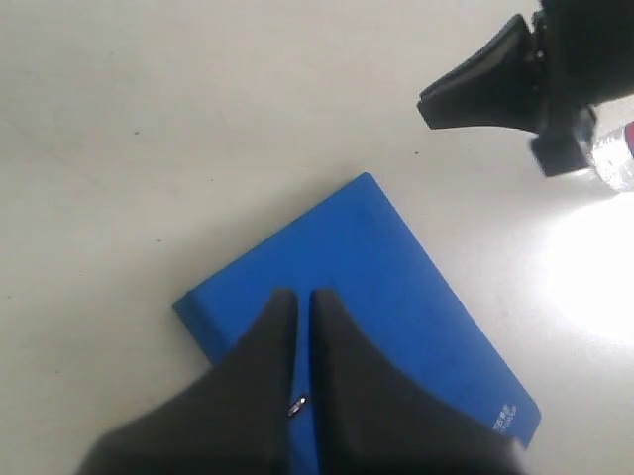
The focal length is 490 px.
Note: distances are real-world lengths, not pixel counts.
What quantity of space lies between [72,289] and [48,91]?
0.104 metres

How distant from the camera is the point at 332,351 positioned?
87 mm

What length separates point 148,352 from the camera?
0.220 metres

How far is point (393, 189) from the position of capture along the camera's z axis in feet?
1.108

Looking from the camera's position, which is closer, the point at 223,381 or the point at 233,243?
the point at 223,381

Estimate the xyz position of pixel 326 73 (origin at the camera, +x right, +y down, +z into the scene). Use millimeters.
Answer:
(8, -102, 352)

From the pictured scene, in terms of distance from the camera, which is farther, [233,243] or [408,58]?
[408,58]

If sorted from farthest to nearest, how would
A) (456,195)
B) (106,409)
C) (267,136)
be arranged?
(456,195) > (267,136) > (106,409)

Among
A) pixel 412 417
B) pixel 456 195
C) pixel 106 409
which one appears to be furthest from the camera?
pixel 456 195

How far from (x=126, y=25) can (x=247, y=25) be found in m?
0.081

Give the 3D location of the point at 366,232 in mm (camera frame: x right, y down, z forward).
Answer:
(29, 9, 275)

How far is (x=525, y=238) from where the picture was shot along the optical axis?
0.391m

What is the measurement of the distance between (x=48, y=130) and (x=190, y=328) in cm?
11.9

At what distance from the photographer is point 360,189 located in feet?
0.938

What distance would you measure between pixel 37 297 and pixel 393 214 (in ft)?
0.616

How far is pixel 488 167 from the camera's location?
40.2 cm

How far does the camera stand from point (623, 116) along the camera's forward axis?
1.861ft

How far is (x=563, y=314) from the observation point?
380mm

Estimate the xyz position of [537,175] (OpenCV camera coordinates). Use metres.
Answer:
(0.196, -0.035, 0.435)

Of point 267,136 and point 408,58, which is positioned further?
point 408,58

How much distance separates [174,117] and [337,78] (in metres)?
0.132

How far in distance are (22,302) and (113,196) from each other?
0.205ft

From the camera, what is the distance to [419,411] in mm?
67
